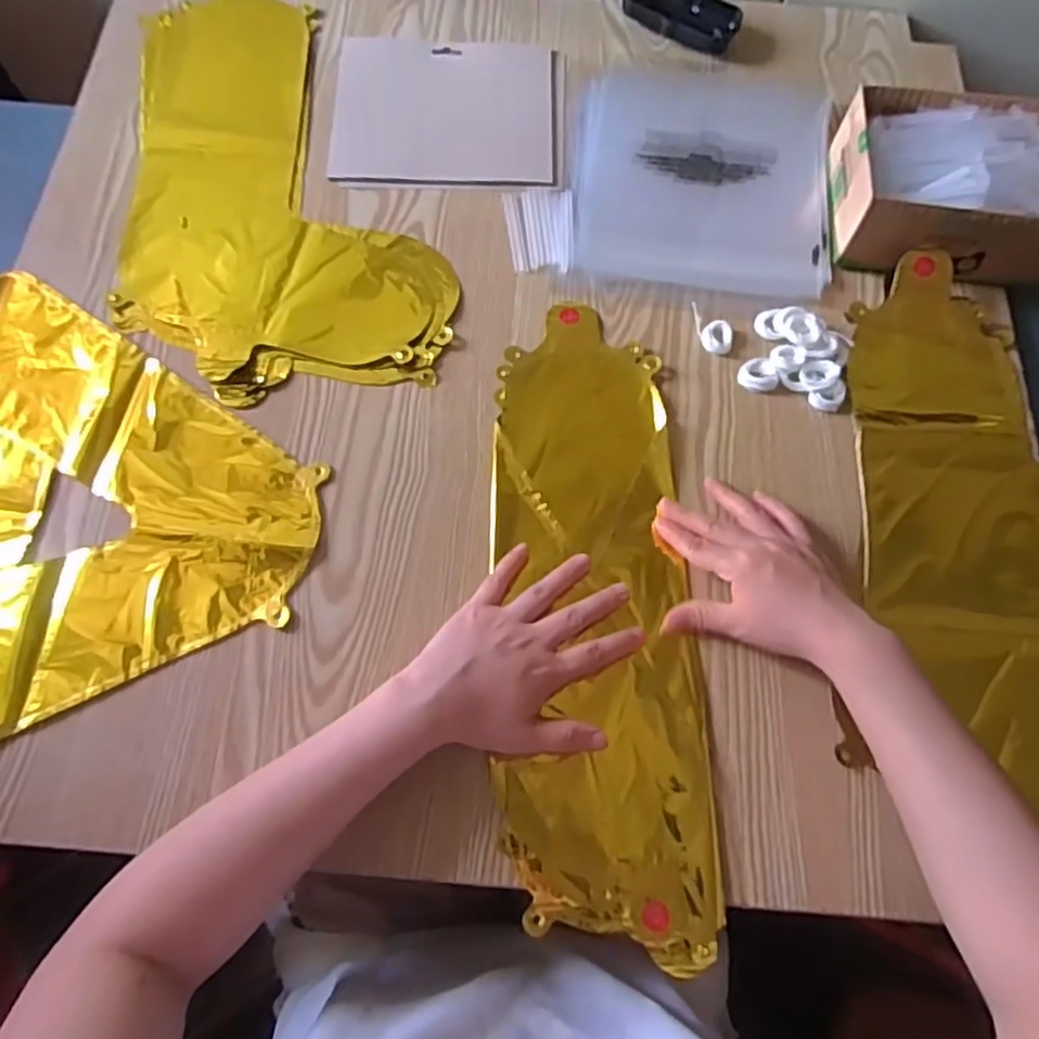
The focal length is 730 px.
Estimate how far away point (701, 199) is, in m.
0.62
